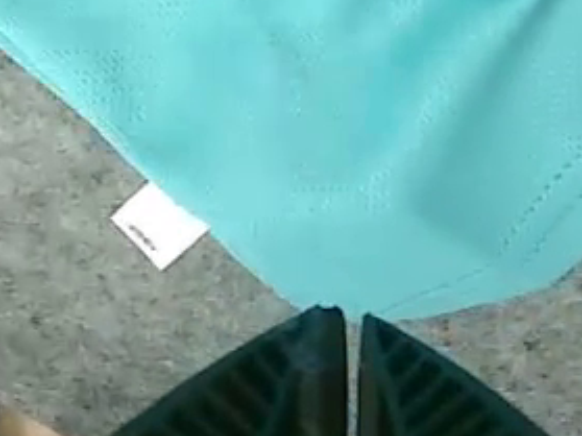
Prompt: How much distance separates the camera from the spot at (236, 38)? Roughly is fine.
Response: 178mm.

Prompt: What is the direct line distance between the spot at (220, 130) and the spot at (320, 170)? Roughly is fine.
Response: 21mm.

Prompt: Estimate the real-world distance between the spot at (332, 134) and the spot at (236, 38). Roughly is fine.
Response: 26mm.

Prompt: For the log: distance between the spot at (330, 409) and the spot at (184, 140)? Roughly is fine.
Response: 85mm.

